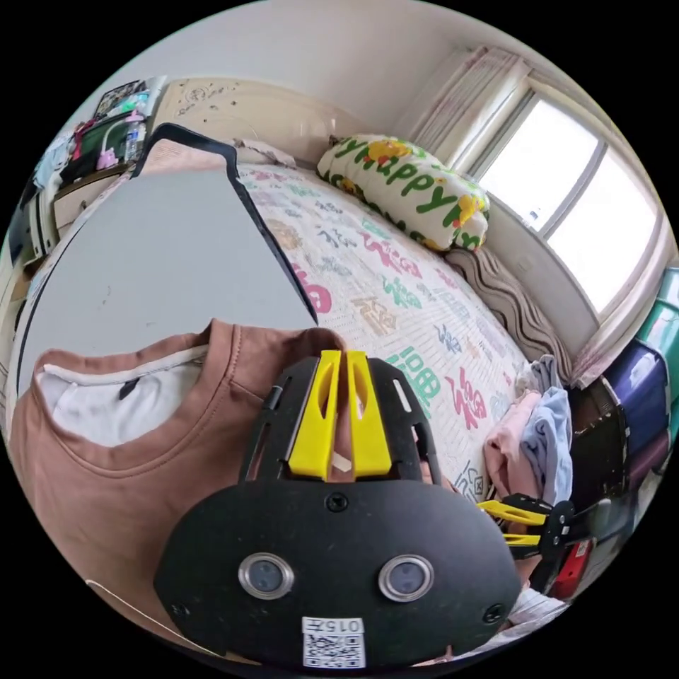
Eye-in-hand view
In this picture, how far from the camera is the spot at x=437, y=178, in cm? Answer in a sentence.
Relative to the camera, the spot at x=437, y=178 sits at a depth of 73.1 cm.
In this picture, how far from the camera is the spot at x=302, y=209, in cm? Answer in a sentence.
Relative to the camera, the spot at x=302, y=209 sits at a depth of 54.6 cm.
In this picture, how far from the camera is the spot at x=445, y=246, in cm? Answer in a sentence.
Relative to the camera, the spot at x=445, y=246 sits at a depth of 90.4 cm.
